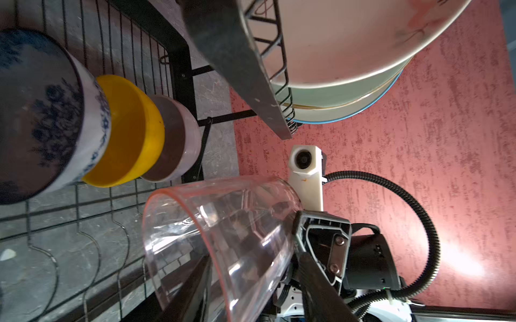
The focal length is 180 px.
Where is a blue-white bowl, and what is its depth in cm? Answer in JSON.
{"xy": [54, 109], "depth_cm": 17.1}
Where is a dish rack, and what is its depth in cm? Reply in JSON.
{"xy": [74, 274], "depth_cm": 20.1}
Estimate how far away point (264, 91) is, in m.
0.10
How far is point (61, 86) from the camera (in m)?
0.17
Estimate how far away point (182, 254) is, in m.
0.12
